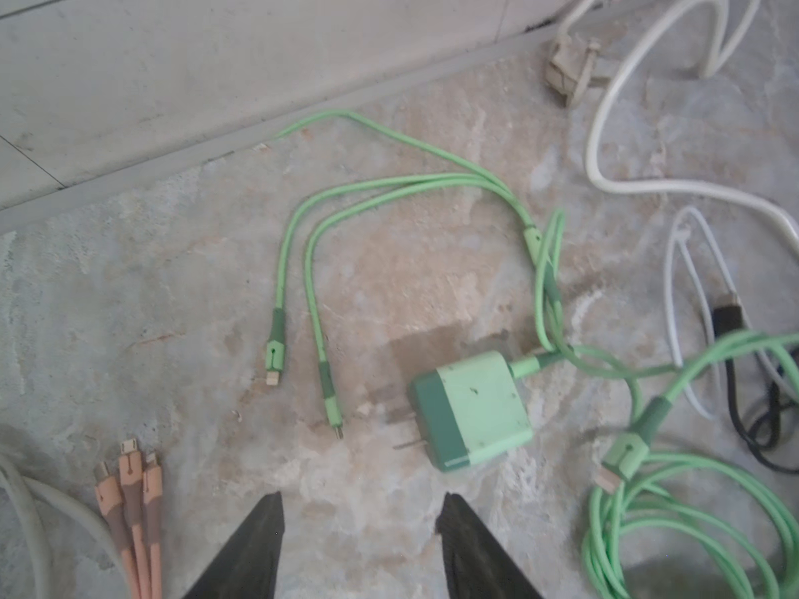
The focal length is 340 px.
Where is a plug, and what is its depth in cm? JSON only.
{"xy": [464, 398], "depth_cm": 14.9}
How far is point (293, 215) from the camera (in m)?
0.205
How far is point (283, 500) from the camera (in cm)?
16.7
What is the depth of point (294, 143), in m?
0.218
